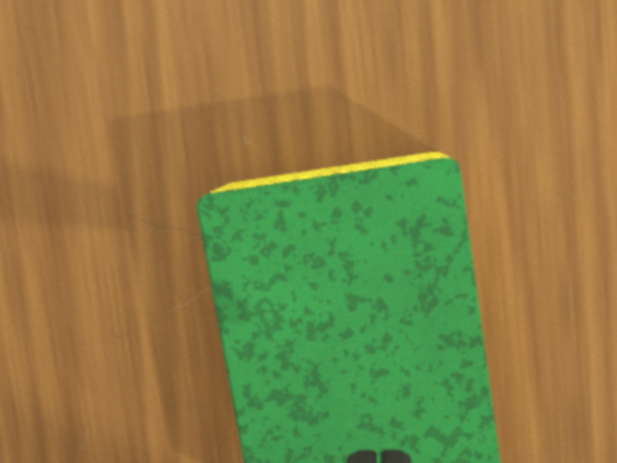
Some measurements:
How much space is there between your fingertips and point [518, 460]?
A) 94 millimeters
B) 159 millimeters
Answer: A)
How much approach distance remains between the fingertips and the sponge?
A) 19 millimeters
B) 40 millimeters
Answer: B)
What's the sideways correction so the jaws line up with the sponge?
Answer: Left by 6 millimeters
